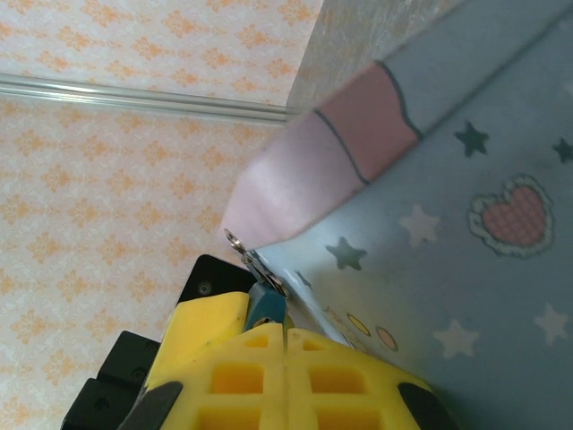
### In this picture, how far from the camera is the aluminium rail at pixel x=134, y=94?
29.7 inches.

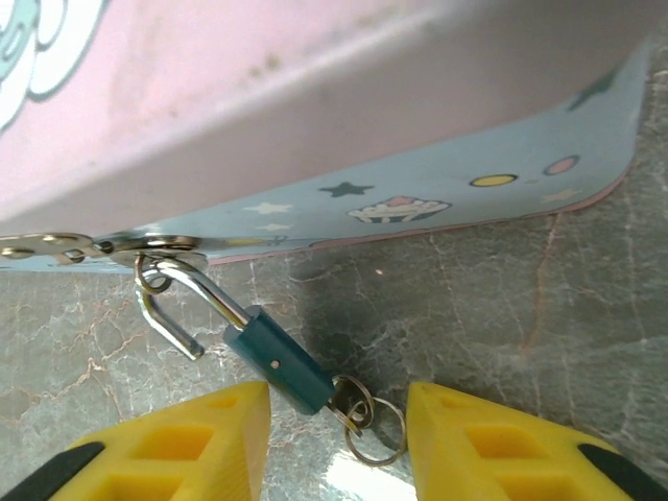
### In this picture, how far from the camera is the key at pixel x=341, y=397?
4.2 inches.

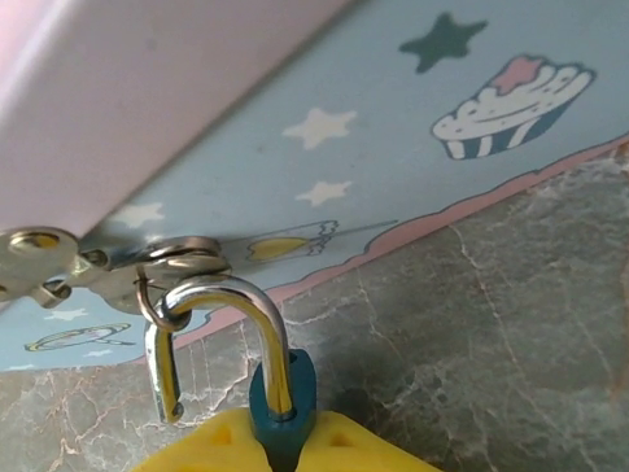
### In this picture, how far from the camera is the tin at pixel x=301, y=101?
2.0 inches.

